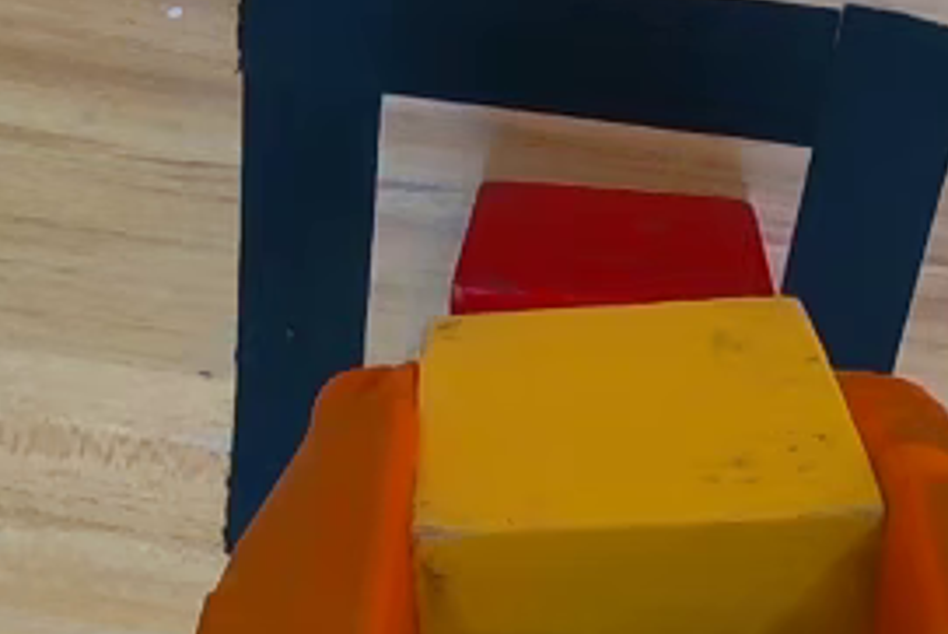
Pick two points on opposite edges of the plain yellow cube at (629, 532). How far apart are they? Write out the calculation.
Physical size ≈ 3.9 cm
Endpoints: (416, 544), (881, 519)
Apparent size = √((881 - 416)² + (544 - 519)²) = 466 px
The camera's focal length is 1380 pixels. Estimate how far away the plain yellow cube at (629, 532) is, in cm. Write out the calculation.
Distance = focal length × physical size / apparent size = 1380 × 3.9 / 466 = 11.5 cm
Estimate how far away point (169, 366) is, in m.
0.216
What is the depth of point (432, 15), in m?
0.191
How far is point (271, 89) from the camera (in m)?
0.196
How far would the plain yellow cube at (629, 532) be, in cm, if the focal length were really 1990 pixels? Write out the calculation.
Distance = focal length × physical size / apparent size = 1990 × 3.9 / 466 = 16.7 cm
